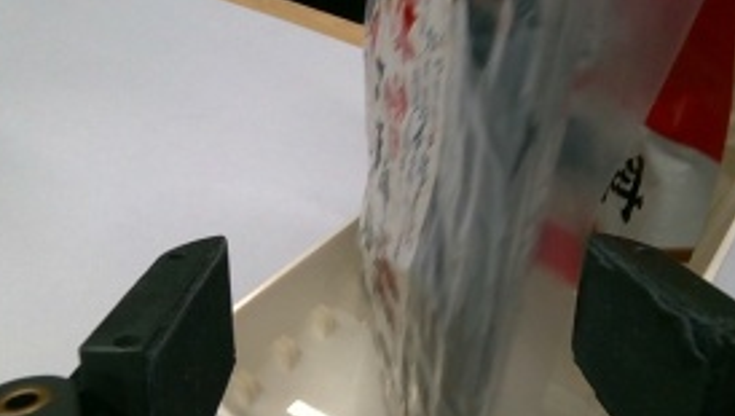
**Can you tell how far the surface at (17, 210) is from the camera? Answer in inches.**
Approximately 13.9 in.

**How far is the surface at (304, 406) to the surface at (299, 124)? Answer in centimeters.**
Approximately 23.6 cm.

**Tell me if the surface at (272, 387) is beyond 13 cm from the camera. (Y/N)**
Y.

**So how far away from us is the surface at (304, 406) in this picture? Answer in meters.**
Approximately 0.257 m.

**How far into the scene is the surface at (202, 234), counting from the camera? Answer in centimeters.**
Approximately 34.4 cm.

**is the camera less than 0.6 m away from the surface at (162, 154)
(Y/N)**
Y.

